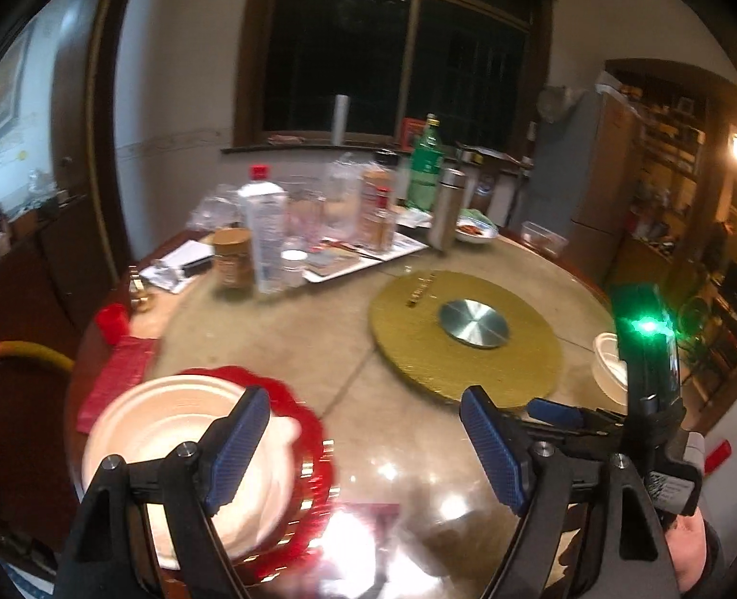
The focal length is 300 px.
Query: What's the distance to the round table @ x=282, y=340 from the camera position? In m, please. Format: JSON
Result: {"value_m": 0.402}
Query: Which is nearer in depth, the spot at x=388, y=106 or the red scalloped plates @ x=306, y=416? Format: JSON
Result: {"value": "red scalloped plates @ x=306, y=416"}
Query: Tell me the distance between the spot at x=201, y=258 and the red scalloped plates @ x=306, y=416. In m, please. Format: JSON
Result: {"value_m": 0.452}
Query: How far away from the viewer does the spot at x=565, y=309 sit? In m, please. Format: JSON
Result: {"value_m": 0.570}
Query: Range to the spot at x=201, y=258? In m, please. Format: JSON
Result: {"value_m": 0.523}
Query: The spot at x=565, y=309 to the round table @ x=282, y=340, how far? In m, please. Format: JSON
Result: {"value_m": 0.597}
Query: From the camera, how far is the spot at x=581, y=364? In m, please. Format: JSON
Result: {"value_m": 0.426}
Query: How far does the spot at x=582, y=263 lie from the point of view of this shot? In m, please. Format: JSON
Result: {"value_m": 1.465}
